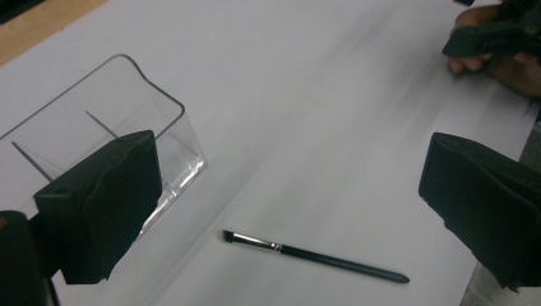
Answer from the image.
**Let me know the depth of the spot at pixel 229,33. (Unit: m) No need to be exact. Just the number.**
0.34

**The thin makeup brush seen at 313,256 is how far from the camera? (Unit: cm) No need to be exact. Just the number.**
23

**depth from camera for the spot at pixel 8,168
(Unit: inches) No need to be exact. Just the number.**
10

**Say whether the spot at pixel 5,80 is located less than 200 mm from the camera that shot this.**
no

